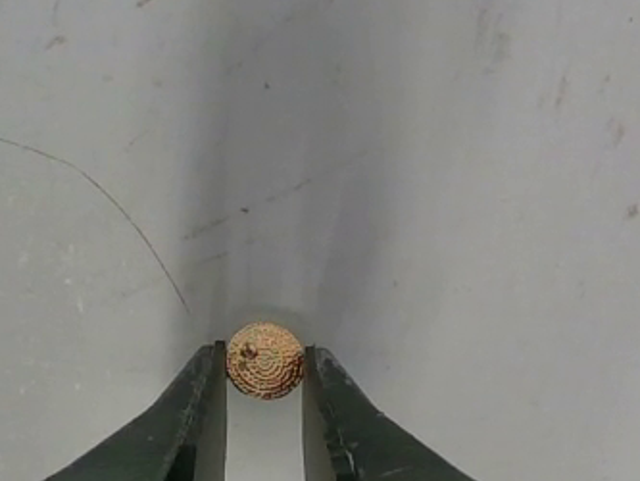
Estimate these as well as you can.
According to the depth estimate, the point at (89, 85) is 132 mm from the camera.
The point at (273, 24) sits 133 mm from the camera.
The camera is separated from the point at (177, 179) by 138 mm.
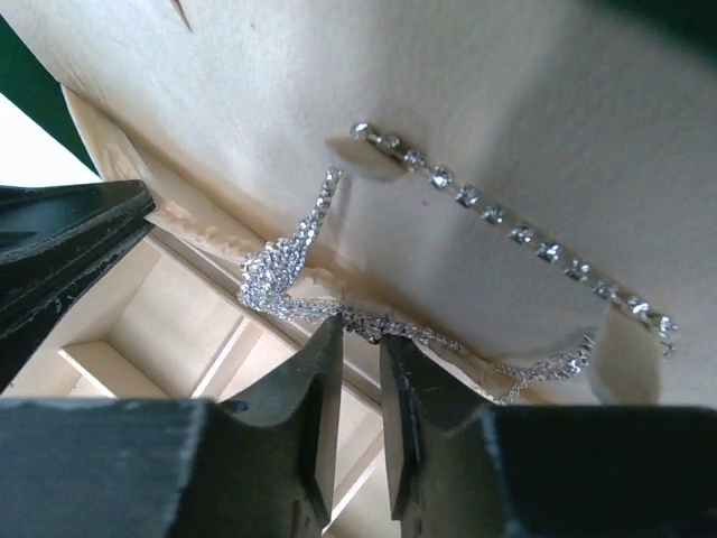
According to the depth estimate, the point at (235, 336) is 233 mm from the camera.
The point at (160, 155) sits 138 mm from the camera.
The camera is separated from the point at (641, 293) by 72 mm.
